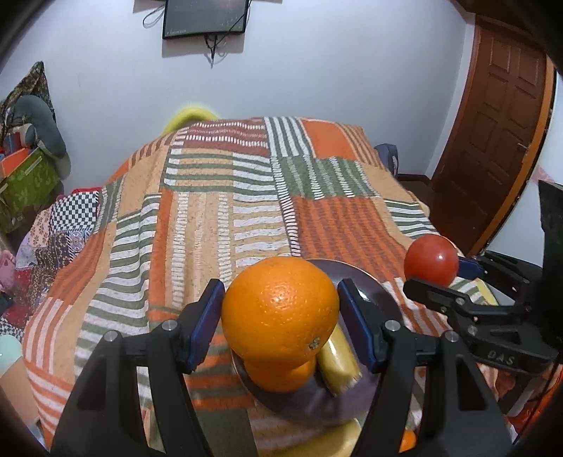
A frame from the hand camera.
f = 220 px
the patchwork striped blanket near x=218, y=210 distance from viewpoint: 32 cm.
depth to the tomato near x=431, y=259: 13 cm.
depth of the dark purple plate near x=372, y=291: 24 cm.
camera range to the spot at x=291, y=130: 50 cm.
distance camera to the spot at x=249, y=111: 107 cm.
distance the dark purple plate near x=372, y=291 to the patchwork striped blanket near x=218, y=210: 24 cm.
